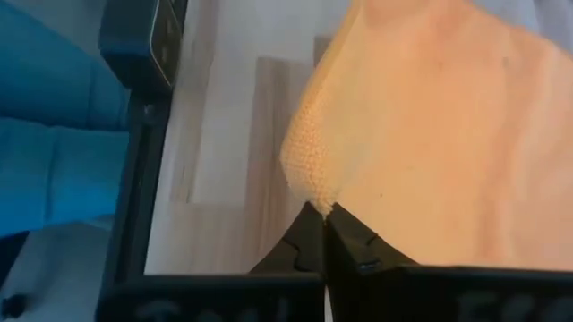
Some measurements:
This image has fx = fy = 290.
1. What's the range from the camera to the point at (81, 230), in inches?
Approximately 32.0 in
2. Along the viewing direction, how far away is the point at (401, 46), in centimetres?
Approximately 23.3 cm
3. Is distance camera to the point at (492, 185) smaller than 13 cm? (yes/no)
No
